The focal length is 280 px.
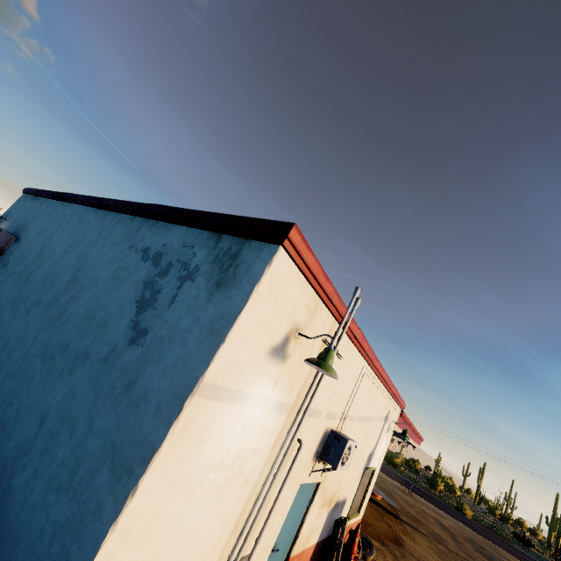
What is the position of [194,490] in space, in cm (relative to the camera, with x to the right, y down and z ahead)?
(-89, 216, 288)

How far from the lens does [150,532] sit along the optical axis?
256 centimetres

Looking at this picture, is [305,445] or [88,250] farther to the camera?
[88,250]

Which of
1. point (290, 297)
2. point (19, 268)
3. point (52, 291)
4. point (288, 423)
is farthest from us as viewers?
point (19, 268)

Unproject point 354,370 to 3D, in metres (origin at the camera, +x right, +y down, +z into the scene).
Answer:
(1.53, 1.86, 5.81)

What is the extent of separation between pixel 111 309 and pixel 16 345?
2.26 meters

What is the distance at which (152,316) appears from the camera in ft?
11.2

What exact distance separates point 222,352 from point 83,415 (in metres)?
1.79

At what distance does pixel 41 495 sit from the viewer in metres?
2.75

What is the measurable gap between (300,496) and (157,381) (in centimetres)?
426

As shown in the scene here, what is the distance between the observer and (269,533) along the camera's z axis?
449 cm

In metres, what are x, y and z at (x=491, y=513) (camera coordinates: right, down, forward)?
(33.96, 37.49, 45.19)

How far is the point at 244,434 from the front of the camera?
11.0ft

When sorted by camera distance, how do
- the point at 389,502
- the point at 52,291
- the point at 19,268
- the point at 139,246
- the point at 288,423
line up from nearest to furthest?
1. the point at 288,423
2. the point at 139,246
3. the point at 52,291
4. the point at 19,268
5. the point at 389,502

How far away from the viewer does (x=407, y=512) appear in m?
18.9

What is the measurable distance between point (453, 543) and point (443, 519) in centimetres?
545

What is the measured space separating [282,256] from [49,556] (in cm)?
334

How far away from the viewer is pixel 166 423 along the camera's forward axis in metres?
2.53

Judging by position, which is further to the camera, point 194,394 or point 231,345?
point 231,345

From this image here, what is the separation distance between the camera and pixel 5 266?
723cm

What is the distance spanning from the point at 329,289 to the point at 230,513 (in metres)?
3.10

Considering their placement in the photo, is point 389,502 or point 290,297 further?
point 389,502

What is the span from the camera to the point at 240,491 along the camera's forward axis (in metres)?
3.55
